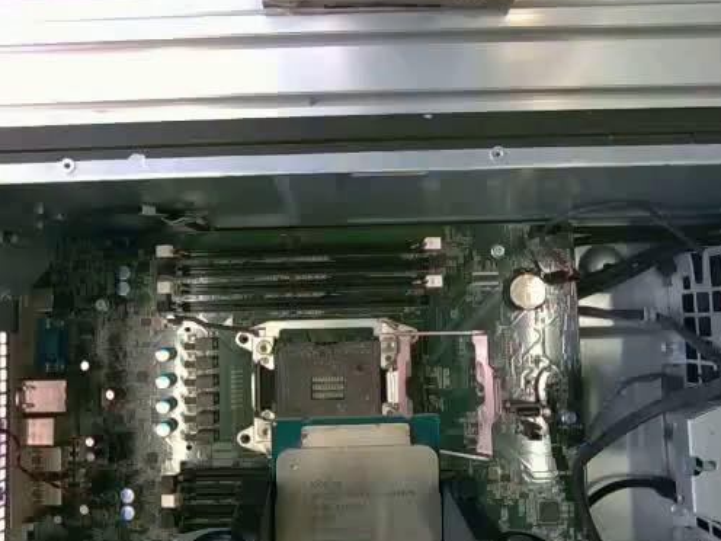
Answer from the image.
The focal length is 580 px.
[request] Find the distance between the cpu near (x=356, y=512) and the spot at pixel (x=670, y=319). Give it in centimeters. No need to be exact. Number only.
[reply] 26
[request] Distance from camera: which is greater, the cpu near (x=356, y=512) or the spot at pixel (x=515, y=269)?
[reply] spot at pixel (x=515, y=269)
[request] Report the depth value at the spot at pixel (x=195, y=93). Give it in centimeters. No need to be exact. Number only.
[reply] 35
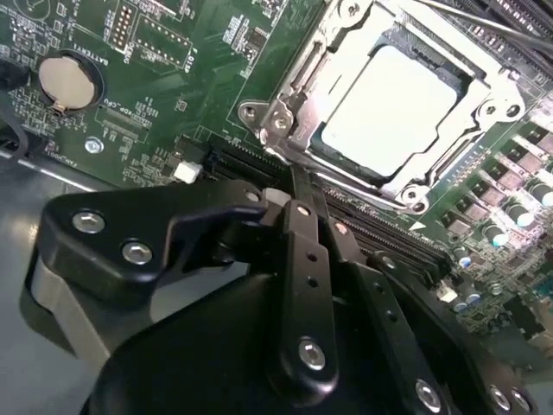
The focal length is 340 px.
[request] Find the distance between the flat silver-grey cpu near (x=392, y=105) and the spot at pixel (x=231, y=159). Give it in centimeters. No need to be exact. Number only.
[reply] 7
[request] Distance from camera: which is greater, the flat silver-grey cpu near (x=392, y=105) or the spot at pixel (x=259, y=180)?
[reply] spot at pixel (x=259, y=180)
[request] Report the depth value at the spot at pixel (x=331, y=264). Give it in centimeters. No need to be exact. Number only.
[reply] 11
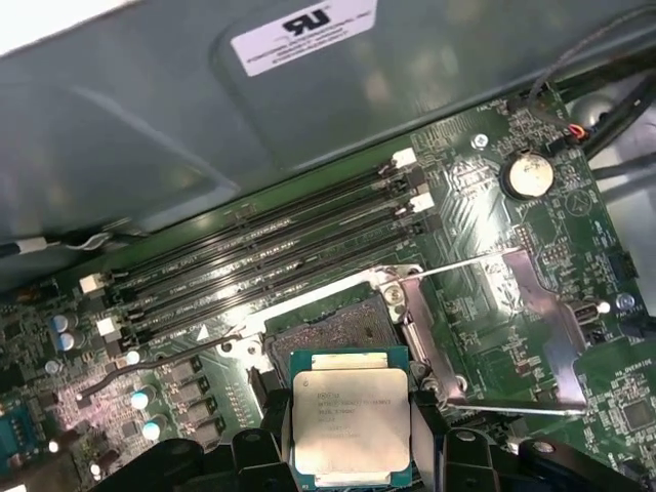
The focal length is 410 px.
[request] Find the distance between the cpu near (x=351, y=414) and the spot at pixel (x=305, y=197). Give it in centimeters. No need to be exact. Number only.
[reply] 10
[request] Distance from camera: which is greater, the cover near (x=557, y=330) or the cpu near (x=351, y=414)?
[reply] cover
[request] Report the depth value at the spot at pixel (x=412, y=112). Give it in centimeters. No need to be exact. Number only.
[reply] 17
